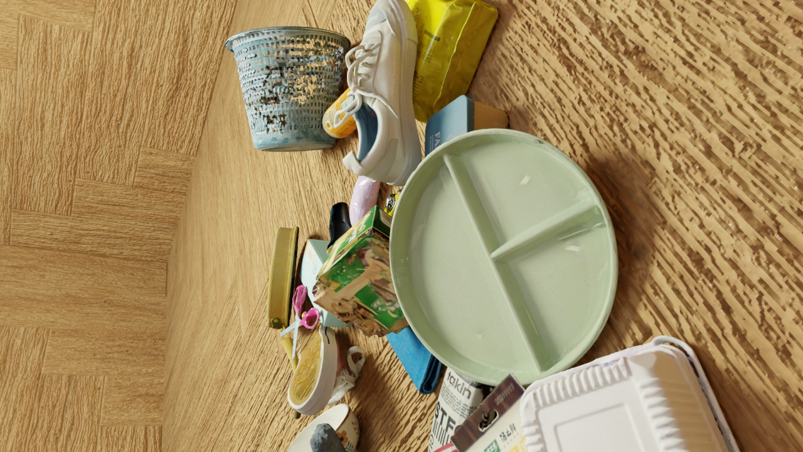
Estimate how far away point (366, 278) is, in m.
0.61
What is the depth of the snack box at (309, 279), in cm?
94.7
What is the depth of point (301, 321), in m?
0.92
